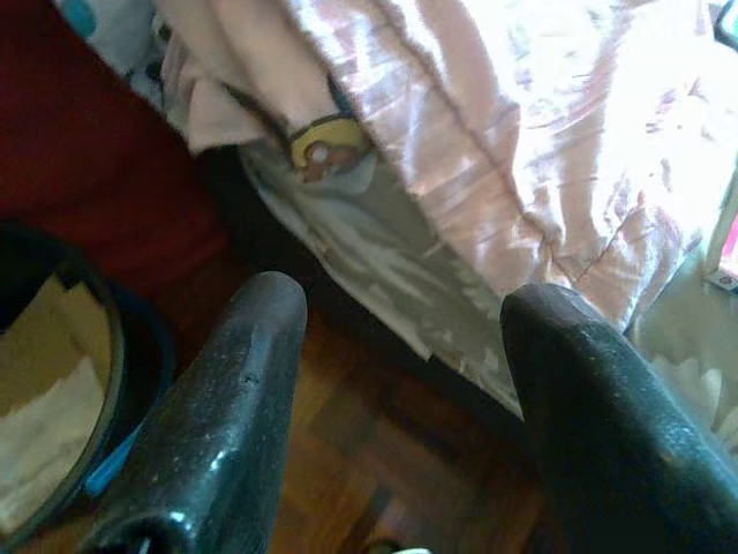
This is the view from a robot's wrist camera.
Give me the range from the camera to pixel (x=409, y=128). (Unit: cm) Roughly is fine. 30 centimeters
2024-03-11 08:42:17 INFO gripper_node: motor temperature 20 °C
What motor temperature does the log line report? 20 °C
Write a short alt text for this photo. Two dark gripper fingers reach toward a bed with shiny pale pink fabric, above a wooden floor.
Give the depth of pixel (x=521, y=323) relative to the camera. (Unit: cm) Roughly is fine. 9 centimeters
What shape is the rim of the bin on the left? Round
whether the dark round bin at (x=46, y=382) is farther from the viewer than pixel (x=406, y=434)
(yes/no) No
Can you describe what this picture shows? Two dark gripper fingers point toward the edge of a bed covered in rumpled pink fabric, with a dark bin holding papery scraps on the left and a wooden floor below.
